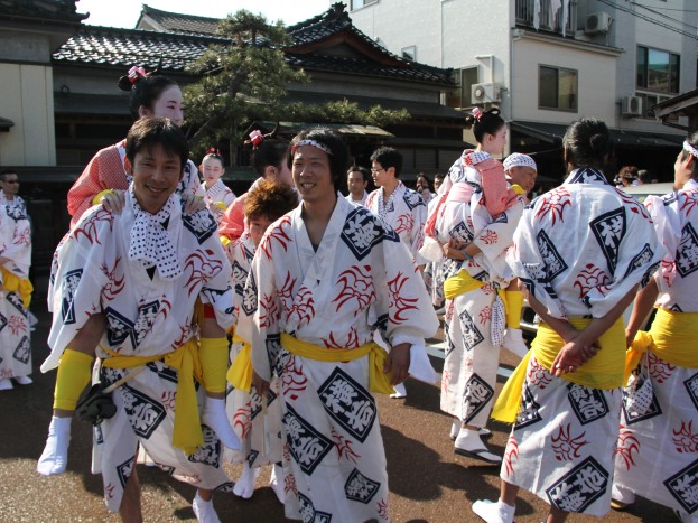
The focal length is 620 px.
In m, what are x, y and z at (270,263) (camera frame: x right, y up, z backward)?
(-0.34, -0.01, -2.71)

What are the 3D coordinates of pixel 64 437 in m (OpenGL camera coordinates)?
(-1.06, -0.66, -2.32)

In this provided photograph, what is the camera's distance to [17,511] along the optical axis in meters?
3.37

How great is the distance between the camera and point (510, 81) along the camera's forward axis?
1892 cm

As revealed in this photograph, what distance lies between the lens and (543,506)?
11.1ft

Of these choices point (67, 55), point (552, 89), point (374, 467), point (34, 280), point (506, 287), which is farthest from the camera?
point (552, 89)

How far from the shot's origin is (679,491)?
3093mm

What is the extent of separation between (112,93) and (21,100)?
2.17 m

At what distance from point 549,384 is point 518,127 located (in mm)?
17192

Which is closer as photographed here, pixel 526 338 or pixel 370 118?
pixel 526 338

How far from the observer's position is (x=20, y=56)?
985cm

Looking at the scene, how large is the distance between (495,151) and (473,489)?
2.21 metres

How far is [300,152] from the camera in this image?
2700 mm

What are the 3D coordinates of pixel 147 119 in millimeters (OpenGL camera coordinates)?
(-854, 603, -2625)

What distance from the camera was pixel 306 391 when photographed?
8.76 ft

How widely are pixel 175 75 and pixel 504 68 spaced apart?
10887mm

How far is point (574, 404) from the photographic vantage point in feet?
9.08

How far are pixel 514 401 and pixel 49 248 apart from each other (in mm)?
8956

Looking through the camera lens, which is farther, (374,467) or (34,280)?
(34,280)

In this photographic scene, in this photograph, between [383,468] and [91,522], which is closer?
[383,468]

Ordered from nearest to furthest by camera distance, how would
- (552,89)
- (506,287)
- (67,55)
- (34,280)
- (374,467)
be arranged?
(374,467) < (506,287) < (34,280) < (67,55) < (552,89)

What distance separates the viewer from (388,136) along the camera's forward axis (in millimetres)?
12732

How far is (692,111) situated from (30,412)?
30.8ft
